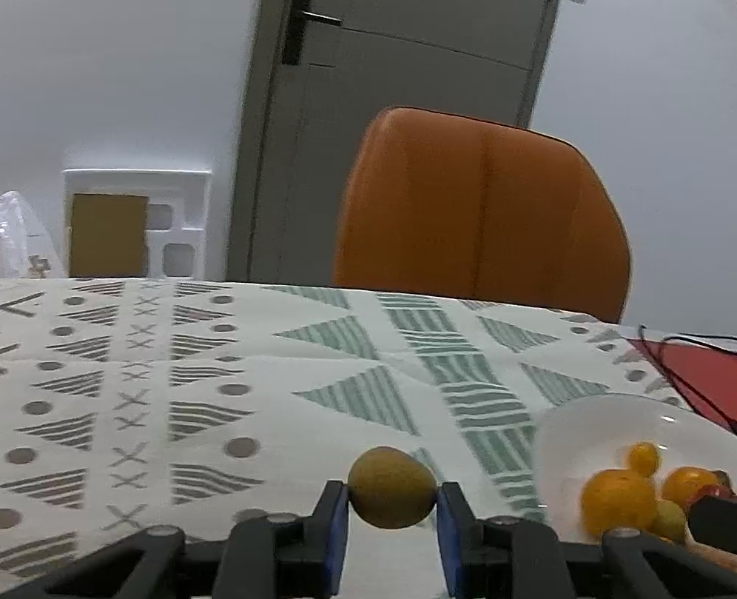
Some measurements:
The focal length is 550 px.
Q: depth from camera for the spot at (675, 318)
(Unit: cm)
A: 104.3
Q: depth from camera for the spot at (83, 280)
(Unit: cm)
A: 43.7
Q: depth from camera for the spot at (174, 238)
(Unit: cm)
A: 159.9
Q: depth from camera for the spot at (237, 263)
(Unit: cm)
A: 170.0
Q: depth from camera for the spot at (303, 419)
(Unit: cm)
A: 31.6
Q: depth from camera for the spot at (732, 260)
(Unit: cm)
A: 89.2
